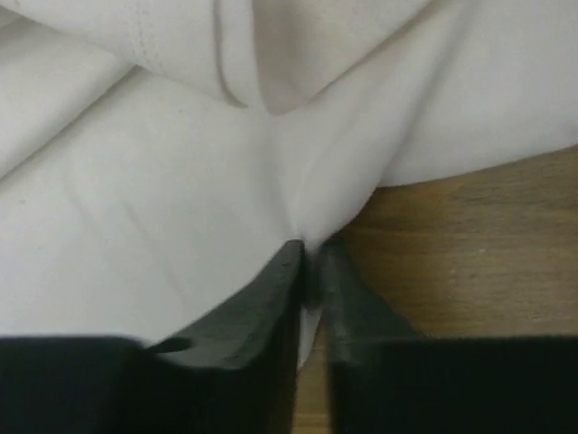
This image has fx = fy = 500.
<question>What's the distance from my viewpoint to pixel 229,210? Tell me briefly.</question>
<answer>Looks like 16.5 centimetres.</answer>
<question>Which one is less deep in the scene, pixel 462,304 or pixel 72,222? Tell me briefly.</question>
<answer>It's pixel 462,304.</answer>
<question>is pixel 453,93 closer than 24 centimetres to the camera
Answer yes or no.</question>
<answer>Yes.</answer>
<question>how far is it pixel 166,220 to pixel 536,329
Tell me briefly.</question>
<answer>Roughly 12.0 centimetres.</answer>
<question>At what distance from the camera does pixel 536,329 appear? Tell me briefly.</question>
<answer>Its depth is about 14.3 centimetres.</answer>
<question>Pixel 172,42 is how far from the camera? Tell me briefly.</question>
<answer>13.2 centimetres from the camera.</answer>
